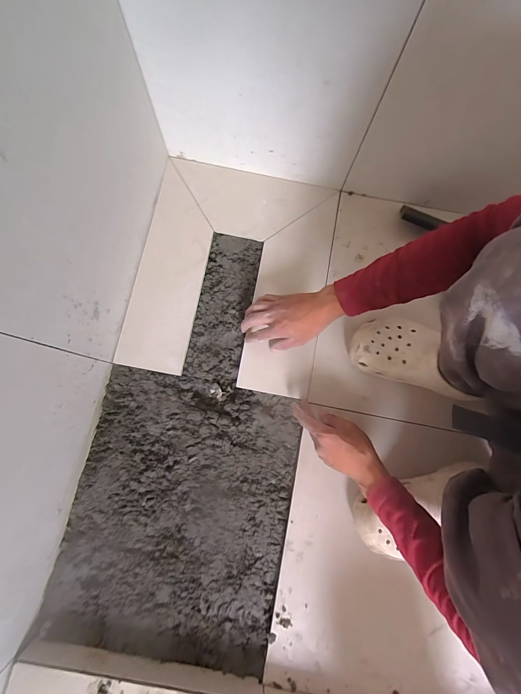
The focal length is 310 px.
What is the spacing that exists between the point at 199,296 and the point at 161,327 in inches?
3.57

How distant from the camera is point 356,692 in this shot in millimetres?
472

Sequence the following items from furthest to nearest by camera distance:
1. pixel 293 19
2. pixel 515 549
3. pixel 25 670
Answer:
pixel 25 670, pixel 293 19, pixel 515 549

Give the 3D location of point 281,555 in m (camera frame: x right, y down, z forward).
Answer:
(0.036, 0.347, 0.519)

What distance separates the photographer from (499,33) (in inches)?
14.70

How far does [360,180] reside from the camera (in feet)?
1.96

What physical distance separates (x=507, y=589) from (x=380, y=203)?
2.063 ft

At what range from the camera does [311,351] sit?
1.873ft

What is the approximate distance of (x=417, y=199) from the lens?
61.4cm

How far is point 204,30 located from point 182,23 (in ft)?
0.09

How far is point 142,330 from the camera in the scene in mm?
570

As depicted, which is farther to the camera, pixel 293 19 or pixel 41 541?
pixel 41 541

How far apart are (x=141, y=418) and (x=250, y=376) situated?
0.20 metres

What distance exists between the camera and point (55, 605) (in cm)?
49.4

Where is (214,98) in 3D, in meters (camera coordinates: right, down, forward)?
(-0.071, -0.384, 0.481)

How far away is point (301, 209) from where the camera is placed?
62.4 centimetres

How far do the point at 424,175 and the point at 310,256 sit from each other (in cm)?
24.5

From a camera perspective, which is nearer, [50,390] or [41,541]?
[50,390]

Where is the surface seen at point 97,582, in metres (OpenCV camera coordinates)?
(-0.262, 0.377, 0.499)

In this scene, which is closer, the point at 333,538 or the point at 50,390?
the point at 50,390

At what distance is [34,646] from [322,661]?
0.43 metres

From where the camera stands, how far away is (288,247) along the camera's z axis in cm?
60.4

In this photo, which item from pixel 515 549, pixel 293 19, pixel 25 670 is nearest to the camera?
pixel 515 549
